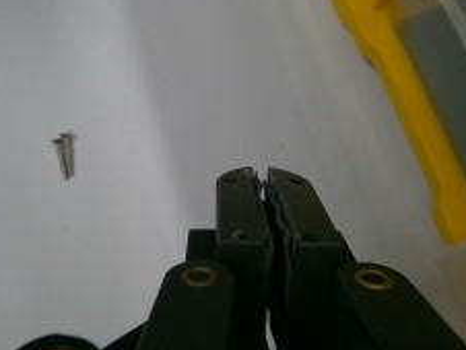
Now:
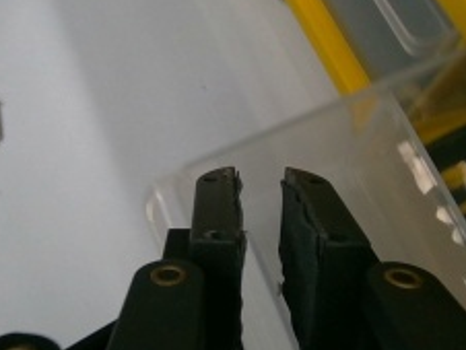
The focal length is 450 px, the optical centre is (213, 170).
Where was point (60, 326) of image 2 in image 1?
out of view
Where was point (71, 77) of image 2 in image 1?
[147, 118]
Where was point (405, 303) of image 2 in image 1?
on the gripper
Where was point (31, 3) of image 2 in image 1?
[112, 35]
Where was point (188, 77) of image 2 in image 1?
[267, 134]
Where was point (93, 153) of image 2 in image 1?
[165, 201]
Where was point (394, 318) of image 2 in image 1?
on the gripper
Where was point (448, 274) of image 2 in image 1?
out of view
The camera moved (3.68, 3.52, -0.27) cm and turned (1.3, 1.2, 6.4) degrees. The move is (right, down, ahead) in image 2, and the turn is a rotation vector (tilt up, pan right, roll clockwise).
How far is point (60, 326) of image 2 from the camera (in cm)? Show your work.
In image 1: out of view, so can't triangulate
Estimated depth ≈ 22.4 cm
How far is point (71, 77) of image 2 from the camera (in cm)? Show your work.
In image 1: (147, 118)
Lens distortion: small
Corrected for the turn = (147, 118) rotated by (-1.3, -1.2, -6.4) degrees = (133, 136)
Parallax in x = 133 - 71 = 62 px
Pixels from centre = 133 - 213 = -80 px
Depth = (focal length × move right - pixels from centre × move ahead) / parallax = (450 × 3.68 - (-80) × (-0.27)) / 62 = (1656 - 21.6) / 62 = 1634.4 / 62 = 26.4 cm
